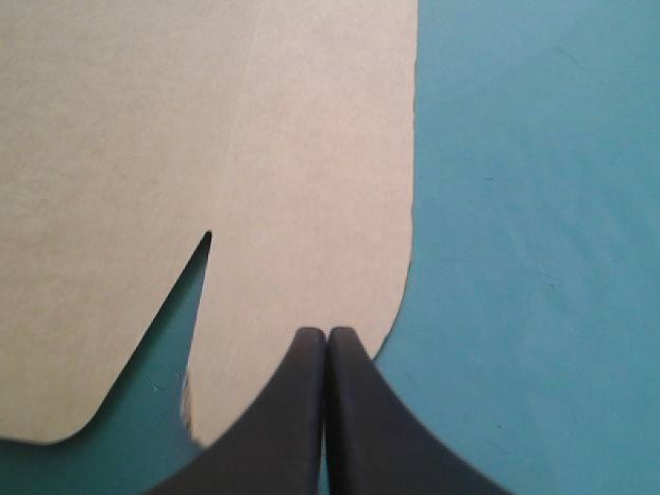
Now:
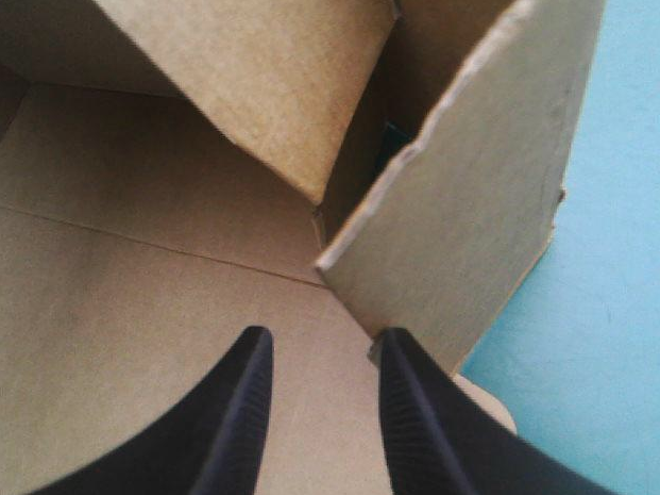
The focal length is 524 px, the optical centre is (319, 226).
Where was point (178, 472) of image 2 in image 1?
on the gripper
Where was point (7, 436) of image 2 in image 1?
out of view
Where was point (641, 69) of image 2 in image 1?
out of view
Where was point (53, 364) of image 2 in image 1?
out of view
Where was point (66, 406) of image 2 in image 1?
out of view
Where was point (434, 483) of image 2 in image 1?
on the gripper
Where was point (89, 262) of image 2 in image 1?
out of view
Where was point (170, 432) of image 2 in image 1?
on the gripper
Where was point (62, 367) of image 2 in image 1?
out of view
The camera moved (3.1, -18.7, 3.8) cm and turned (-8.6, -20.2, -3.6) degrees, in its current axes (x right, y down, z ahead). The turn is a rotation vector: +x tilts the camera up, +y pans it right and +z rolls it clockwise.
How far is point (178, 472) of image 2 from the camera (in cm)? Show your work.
In image 1: it moves with the camera, so can't triangulate
Depth by eye ≈ 6.6 cm
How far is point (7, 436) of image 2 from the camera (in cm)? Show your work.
In image 1: out of view, so can't triangulate
Depth by eye ≈ 29.3 cm
